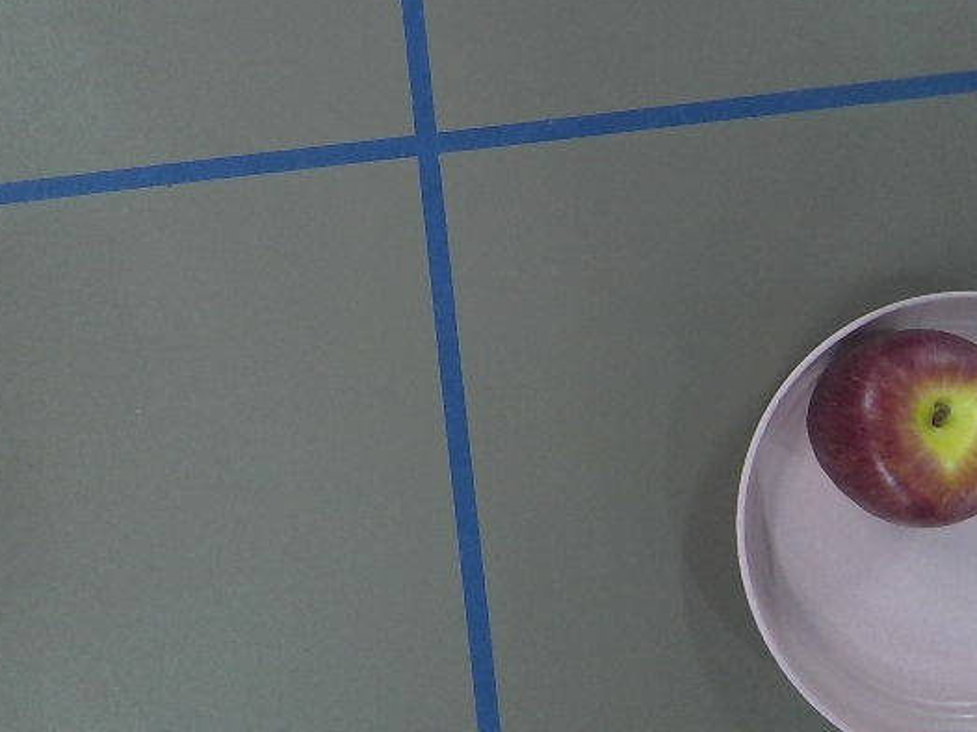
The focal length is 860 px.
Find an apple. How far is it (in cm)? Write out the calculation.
Location: (920, 420)
Endpoints: (864, 508), (976, 346)
Apparent span = √((976 - 864)² + (508 - 346)²) = 197 px
True span ≈ 7.5 cm
Depth = focal length × true span / apparent span = 860 × 7.5 / 197 = 32.7 cm
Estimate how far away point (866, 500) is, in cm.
33.6
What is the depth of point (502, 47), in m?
0.410
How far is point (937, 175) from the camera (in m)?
0.399
